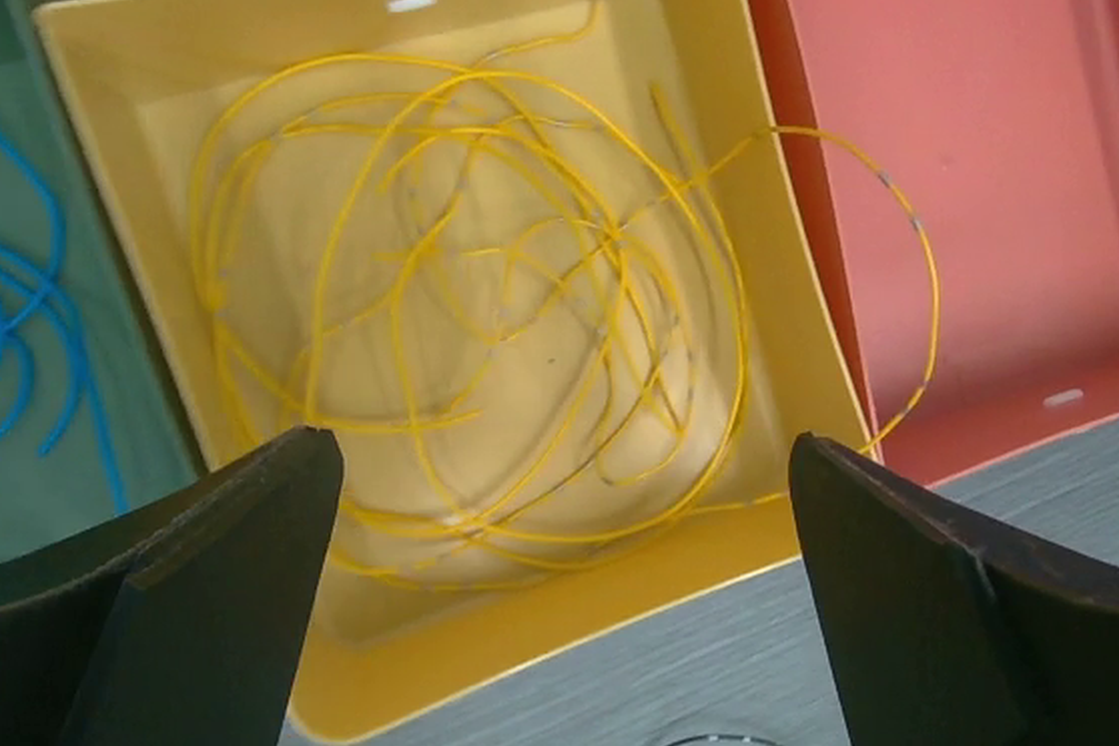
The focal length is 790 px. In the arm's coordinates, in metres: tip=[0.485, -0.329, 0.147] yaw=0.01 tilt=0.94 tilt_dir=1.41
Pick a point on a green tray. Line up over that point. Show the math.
Green tray: at (11, 500)
Where the gripper would land: (486, 422)
Error right in the picture ≈ -0.146 m
Error up in the picture ≈ -0.023 m
Picture right, in the arm's axes = (cos(yaw), sin(yaw)) = (cos(0.01), sin(0.01)) = (1.000, 0.010)
Picture up, in the arm's axes = (-sin(yaw), cos(yaw)) = (-0.010, 1.000)
Move = error right × picture right + error up × picture up = -0.146 × (1.000, 0.010) + (-0.023) × (-0.010, 1.000) = (-0.146, -0.024) m
New position = tip + move = (0.485, -0.329) + (-0.146, -0.024) = (0.339, -0.353) m
Distance to move = √((-0.146)² + (-0.024)²) = 0.148 m
Lined up to begin with (within 0.02 m)? 0.148 ≥ 0.02, so no
